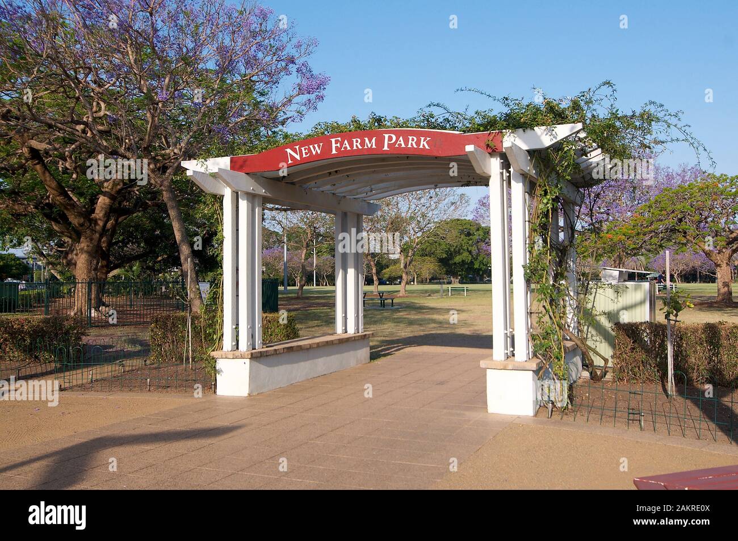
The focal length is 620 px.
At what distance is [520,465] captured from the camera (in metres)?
5.60

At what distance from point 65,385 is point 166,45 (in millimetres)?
8462

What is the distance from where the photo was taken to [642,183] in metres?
28.9

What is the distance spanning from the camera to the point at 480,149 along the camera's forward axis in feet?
25.3

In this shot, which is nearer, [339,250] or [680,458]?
[680,458]

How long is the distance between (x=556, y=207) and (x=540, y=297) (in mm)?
2094

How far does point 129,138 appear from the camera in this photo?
52.8 feet

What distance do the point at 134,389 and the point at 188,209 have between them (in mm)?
14033

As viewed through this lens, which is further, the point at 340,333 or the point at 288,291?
the point at 288,291

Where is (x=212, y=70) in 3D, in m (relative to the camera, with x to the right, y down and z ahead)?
(-3.97, -5.08, 15.87)

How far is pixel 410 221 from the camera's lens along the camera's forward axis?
132 feet

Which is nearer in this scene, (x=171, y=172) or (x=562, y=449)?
(x=562, y=449)

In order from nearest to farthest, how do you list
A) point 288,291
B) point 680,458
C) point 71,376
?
point 680,458 → point 71,376 → point 288,291

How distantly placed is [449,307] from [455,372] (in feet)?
74.9

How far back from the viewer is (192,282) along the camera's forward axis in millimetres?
15281

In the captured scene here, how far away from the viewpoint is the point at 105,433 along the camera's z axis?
7086mm

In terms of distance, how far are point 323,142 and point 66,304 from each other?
18.9 metres

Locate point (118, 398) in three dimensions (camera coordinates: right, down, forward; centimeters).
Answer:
(-371, 189, 924)

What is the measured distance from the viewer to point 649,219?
60.4 feet

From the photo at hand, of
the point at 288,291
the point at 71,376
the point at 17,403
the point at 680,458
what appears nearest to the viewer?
the point at 680,458

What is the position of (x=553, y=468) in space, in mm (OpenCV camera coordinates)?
(1631, 1744, 5512)

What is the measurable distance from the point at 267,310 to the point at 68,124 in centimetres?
717

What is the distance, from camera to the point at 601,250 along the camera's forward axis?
9.74 meters
